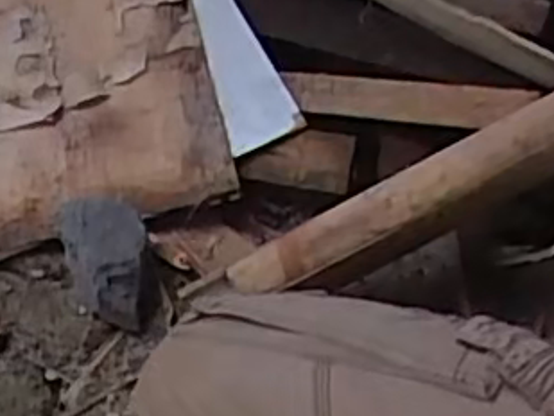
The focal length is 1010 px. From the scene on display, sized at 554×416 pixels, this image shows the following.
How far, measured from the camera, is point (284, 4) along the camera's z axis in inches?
42.11

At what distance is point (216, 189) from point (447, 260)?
0.755 feet

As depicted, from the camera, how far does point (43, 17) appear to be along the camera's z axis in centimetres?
104.7

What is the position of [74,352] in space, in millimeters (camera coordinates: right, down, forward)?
(-180, 128, 885)

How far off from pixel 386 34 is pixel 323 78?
78 mm

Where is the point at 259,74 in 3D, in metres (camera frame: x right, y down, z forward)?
(-0.019, -0.137, 1.031)

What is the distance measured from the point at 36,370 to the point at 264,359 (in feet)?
1.220

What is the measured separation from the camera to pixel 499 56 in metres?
0.992

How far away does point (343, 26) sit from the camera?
104.3cm

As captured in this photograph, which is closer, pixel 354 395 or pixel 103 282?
pixel 354 395

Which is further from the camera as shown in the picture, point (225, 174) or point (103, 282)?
point (225, 174)

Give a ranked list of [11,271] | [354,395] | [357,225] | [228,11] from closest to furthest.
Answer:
[354,395], [357,225], [11,271], [228,11]

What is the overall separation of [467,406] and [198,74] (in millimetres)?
582

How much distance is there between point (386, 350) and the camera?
549 millimetres

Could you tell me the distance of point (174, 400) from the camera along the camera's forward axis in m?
0.572

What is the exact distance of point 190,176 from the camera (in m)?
0.980

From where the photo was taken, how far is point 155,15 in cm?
104.4

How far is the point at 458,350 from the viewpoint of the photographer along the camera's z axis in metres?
0.545

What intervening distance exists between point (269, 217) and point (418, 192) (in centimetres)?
18.4

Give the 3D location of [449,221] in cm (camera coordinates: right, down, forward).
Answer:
(14.4, 1.1, 86.8)

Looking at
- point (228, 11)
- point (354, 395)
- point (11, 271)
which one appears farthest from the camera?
point (228, 11)

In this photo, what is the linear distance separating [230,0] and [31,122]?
0.826 feet
